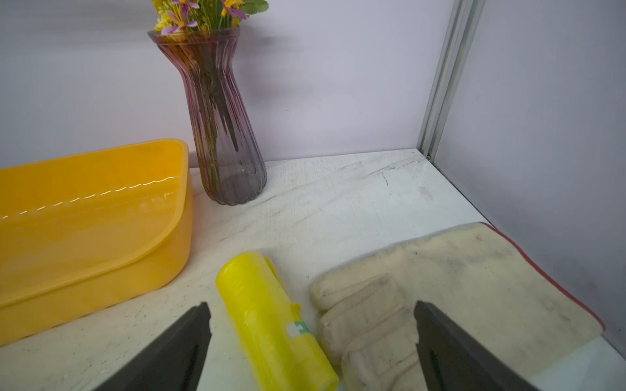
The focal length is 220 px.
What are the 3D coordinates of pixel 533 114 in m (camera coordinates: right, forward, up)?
(0.302, 0.294, 0.096)

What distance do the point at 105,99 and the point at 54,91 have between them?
7.3cm

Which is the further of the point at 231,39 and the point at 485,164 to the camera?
the point at 485,164

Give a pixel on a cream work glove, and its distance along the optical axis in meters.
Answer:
(440, 287), 0.228 meters

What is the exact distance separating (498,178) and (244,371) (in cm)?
42.6

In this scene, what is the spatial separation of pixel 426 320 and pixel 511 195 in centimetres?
35.5

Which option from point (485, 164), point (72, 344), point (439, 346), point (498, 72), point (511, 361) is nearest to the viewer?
point (439, 346)

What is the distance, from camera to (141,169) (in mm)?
362

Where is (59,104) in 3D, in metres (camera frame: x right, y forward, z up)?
(-0.437, 0.383, 0.141)

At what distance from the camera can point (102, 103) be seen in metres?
0.39

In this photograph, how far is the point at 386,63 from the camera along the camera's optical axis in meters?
0.41

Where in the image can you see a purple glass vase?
(223,135)

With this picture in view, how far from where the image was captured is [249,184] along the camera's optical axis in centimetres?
35.2

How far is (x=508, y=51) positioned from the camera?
0.32 meters

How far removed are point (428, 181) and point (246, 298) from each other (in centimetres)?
35.1

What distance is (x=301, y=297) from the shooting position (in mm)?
237

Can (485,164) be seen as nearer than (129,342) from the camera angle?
No

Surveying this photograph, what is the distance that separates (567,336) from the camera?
19.5 cm

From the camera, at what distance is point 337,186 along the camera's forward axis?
386 millimetres
